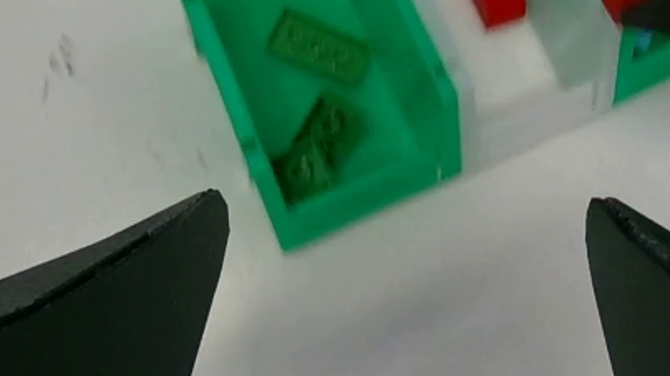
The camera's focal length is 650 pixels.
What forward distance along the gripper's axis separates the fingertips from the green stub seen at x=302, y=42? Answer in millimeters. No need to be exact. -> 232 millimeters
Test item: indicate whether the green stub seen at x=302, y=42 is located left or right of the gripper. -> left
